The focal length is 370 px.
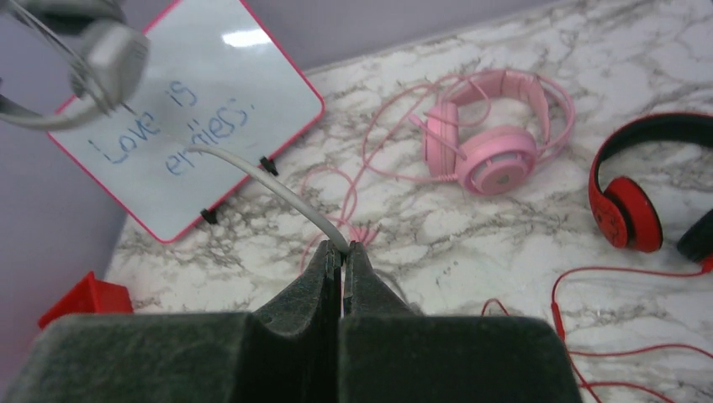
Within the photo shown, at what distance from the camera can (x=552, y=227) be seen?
467 millimetres

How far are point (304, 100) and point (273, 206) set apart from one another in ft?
0.662

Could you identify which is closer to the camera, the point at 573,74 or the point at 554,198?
the point at 554,198

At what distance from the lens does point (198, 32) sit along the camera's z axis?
622 mm

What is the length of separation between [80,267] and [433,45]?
86.5 cm

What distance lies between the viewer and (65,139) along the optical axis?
0.644 meters

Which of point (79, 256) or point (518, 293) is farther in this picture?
point (79, 256)

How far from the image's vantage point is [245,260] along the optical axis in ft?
2.106

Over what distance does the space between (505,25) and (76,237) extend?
3.154 feet

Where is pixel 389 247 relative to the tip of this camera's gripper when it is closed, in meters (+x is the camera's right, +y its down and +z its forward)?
(0.052, 0.046, 0.396)

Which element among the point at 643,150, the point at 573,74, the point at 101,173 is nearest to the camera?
the point at 643,150

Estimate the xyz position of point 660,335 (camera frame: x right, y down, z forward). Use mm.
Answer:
(319, 139, 381)

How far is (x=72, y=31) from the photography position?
0.446 meters

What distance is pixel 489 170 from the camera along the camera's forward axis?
445mm

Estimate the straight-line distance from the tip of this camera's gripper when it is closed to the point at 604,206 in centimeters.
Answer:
36.7

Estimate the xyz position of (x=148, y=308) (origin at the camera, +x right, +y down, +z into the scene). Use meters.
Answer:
(-0.400, 0.200, 0.689)

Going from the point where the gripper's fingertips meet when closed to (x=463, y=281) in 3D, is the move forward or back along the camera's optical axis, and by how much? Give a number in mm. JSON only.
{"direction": "forward", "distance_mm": 334}

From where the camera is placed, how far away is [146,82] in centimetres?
63.5

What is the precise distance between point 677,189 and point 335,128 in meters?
0.513

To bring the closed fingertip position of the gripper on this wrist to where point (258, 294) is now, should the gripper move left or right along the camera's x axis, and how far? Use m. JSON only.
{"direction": "left", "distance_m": 0.160}

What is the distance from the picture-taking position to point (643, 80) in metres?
0.499

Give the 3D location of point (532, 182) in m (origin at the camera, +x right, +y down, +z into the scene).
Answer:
(0.240, -0.029, 0.501)

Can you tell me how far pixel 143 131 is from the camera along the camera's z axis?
0.653 metres

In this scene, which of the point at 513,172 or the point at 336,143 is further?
the point at 336,143

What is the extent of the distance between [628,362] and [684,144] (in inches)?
10.85

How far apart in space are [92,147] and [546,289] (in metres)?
0.767

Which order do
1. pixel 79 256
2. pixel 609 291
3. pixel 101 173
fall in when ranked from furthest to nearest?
1. pixel 79 256
2. pixel 101 173
3. pixel 609 291
